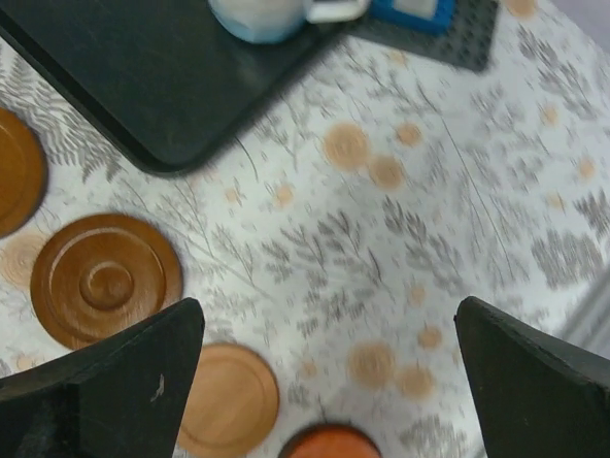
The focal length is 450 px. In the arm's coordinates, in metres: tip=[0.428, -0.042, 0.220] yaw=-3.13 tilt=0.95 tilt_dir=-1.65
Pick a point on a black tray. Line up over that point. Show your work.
Black tray: pixel (168, 83)
Spot straight below the gripper: (300, 293)
Error right in the image ≈ -0.107 m
Error up in the image ≈ 0.170 m
Image right, in the arm's axes = (cos(yaw), sin(yaw)) = (cos(-3.13), sin(-3.13)) = (-1.000, -0.012)
Image up, in the arm's axes = (-sin(yaw), cos(yaw)) = (0.012, -1.000)
Move = error right * image right + error up * image up = -0.107 * (-1.000, -0.012) + 0.170 * (0.012, -1.000) = (0.109, -0.169) m
Target = tip + move = (0.428, -0.042) + (0.109, -0.169) = (0.537, -0.211) m
Length of the move = sqrt(0.109^2 + (-0.169)^2) = 0.201 m
Already lined up (within 0.02 m)? 0.201 >= 0.02, so no
